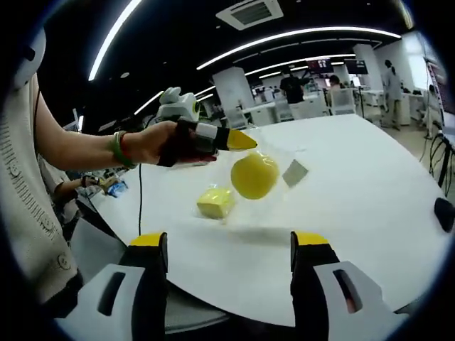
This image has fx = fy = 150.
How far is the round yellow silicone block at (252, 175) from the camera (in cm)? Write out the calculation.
Actual size: about 7.6 cm
Opposite edges: (238, 191), (270, 158)
Size in the image = sqrt((270 - 238)^2 + (191 - 158)^2) = 46 px
Depth = focal length * actual size / size in the image = 150 * 7.6 / 46 = 24.8 cm
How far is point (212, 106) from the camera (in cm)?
520.7
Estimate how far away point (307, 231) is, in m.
0.238
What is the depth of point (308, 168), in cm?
42.4
